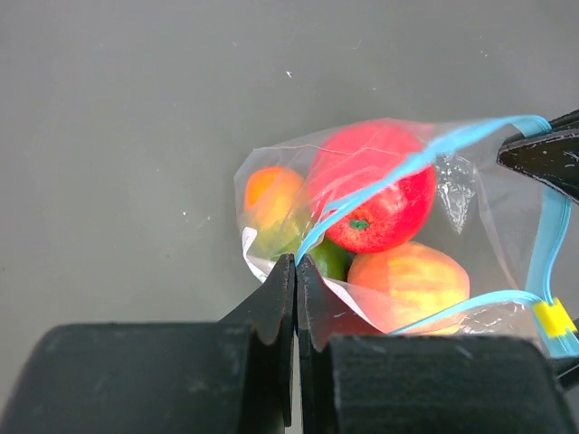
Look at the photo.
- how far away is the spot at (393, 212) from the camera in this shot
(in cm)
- Depth: 19.5 centimeters.
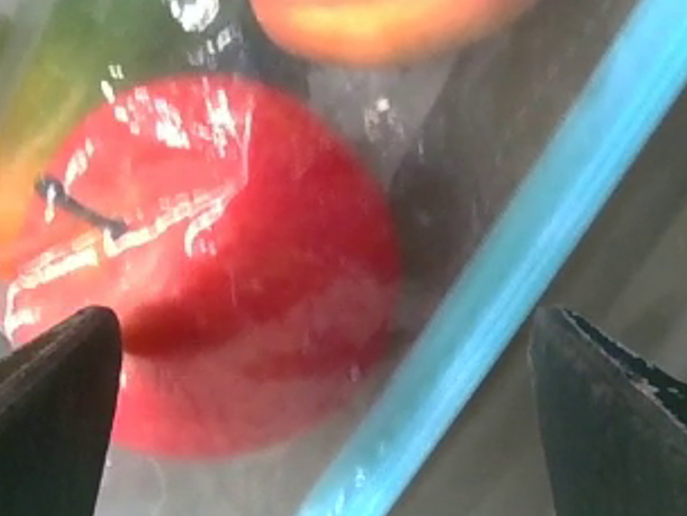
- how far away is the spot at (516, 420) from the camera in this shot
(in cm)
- Depth: 18.3 centimeters.
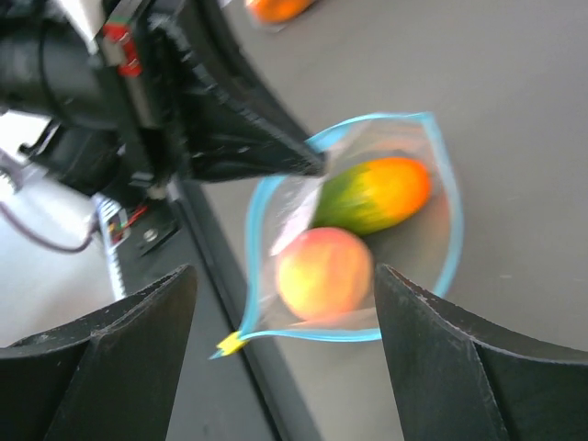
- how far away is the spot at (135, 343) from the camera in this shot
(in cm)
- Depth: 8.9 centimeters.
